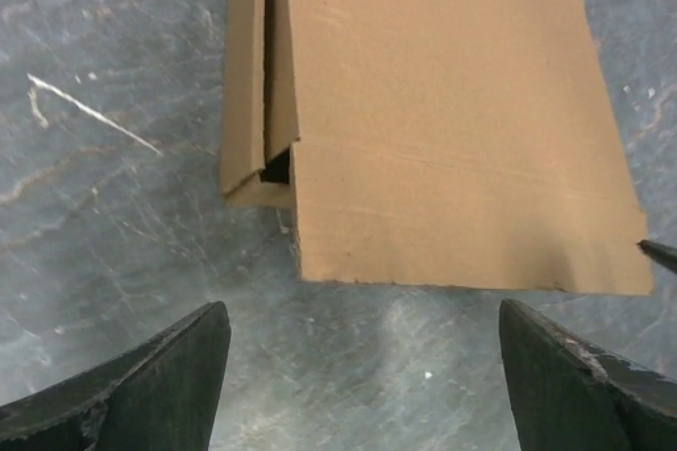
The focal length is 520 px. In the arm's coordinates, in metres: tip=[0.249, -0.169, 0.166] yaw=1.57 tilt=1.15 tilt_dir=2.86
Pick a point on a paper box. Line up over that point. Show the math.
Paper box: pixel (449, 128)
Going straight down, the gripper lands at: (212, 330)
Offset right in the picture ≈ 0.091 m
Offset up in the picture ≈ 0.100 m
Picture right, in the arm's axes = (cos(yaw), sin(yaw)) = (cos(1.57), sin(1.57)) = (0.001, 1.000)
Picture up, in the arm's axes = (-sin(yaw), cos(yaw)) = (-1.000, 0.001)
Move = offset right × picture right + offset up × picture up = 0.091 × (0.001, 1.000) + 0.100 × (-1.000, 0.001) = (-0.100, 0.091) m
Goal = tip + move = (0.249, -0.169) + (-0.100, 0.091) = (0.149, -0.078) m
Distance to move = √((-0.100)² + 0.091²) = 0.135 m
Lined up to begin with (within 0.02 m)? 0.135 ≥ 0.02, so no
